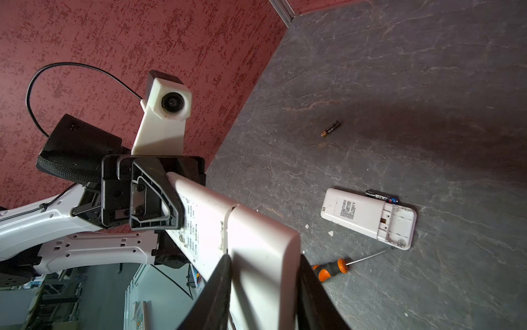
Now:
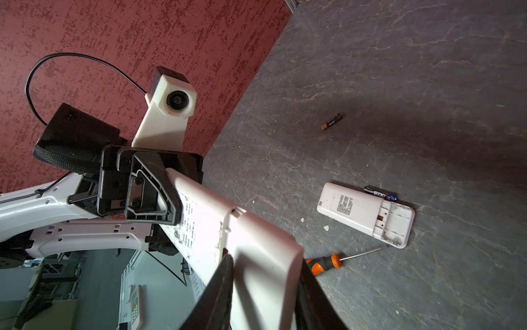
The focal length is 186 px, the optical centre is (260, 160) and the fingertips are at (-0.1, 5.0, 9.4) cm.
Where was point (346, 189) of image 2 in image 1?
[348, 194]
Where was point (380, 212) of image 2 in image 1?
[382, 215]
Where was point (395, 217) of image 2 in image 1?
[398, 219]
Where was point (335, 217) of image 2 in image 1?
[338, 222]
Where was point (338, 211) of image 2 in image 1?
[342, 215]
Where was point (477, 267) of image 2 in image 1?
[481, 265]
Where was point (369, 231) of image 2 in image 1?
[373, 234]
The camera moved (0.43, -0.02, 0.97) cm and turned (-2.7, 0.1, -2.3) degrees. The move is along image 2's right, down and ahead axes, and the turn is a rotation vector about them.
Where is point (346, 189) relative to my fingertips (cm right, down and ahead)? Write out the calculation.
Match in image 1: (348, 194)
Lens distortion: small
With the camera's turn undone = (348, 194) rotated by (2.7, -0.1, 2.3) degrees = (346, 188)
Disparity in y = 188 - 189 = -1 px, too small to triangulate
Estimated depth: about 30.6 cm
Right of the camera: about 14.2 cm
Down from the camera: about 4.6 cm
Offset = (right, down, depth) - fingertips = (14.2, 4.6, 30.6) - (-0.1, 5.0, 9.4) = (14.3, -0.4, 21.2) cm
Between the fingers? no
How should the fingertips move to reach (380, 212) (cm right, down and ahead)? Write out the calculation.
Match in image 1: (382, 215)
Lens distortion: small
With the camera's turn undone = (382, 215) rotated by (2.7, -0.1, 2.3) degrees = (378, 210)
Disparity in x = 378 - 380 = -2 px, too small to triangulate
Estimated depth: about 26.4 cm
Right of the camera: about 17.1 cm
Down from the camera: about 7.0 cm
Offset = (right, down, depth) - fingertips = (17.1, 7.0, 26.4) - (-0.1, 5.0, 9.4) = (17.2, 2.0, 17.0) cm
Between the fingers? no
